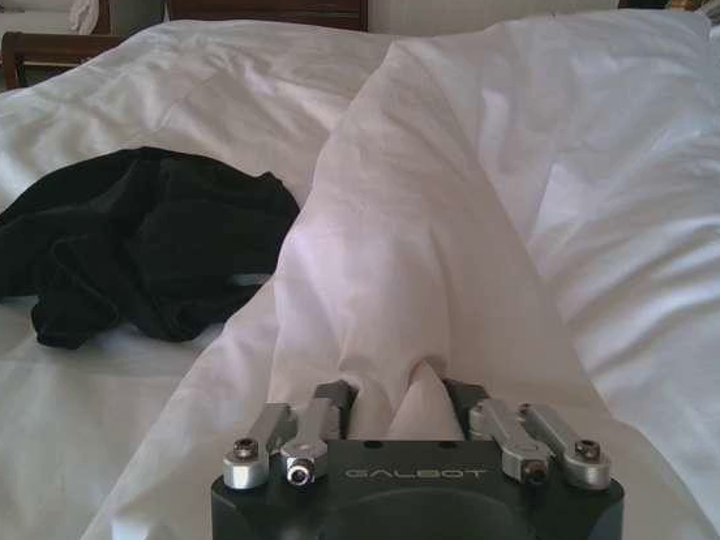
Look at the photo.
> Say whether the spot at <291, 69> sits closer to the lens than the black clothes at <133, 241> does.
nope
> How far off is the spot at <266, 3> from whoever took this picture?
~291.4 centimetres
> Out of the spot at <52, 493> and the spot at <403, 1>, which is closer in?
the spot at <52, 493>
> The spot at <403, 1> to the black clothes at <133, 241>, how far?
~334.0 centimetres
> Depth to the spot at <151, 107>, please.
~90.5 centimetres
